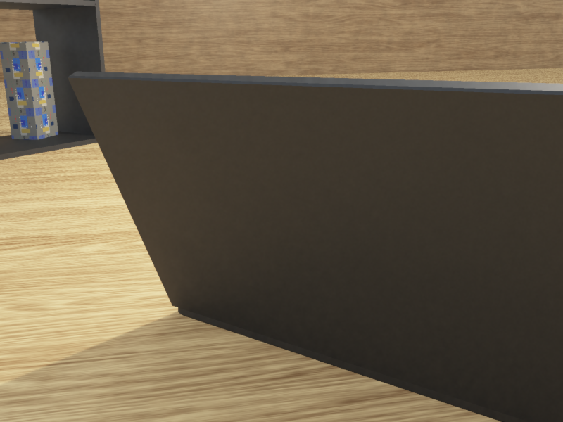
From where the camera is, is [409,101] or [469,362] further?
[469,362]

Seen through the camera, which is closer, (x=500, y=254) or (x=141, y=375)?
(x=500, y=254)

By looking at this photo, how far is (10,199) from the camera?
0.85 meters

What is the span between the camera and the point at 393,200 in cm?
28.8

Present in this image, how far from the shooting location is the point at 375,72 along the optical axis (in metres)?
3.89

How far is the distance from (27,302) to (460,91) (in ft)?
1.35

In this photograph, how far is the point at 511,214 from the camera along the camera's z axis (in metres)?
0.26

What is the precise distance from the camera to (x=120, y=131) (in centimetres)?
37.8

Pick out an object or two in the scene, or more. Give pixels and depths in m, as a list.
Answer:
- laptop [356, 221]: 0.310 m

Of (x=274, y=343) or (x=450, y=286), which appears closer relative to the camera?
(x=450, y=286)

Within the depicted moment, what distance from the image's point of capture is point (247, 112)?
0.31 metres

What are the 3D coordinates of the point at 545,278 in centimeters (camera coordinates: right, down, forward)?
(11.6, 2.9, 26.6)

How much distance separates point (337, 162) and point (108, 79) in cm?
15.1

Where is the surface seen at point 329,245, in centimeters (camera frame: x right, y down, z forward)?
(2.6, 1.9, 33.3)

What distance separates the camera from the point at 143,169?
0.39 metres

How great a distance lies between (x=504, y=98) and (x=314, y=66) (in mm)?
3684

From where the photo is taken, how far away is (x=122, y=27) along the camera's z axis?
3.54 meters

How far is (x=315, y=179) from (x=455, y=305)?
0.10 m
